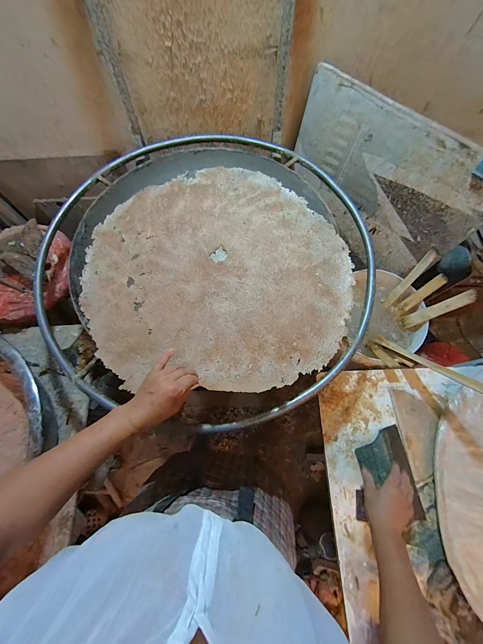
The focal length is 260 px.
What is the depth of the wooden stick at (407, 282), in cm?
75.7
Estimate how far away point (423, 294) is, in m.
0.744
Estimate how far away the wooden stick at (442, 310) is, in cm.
71.5
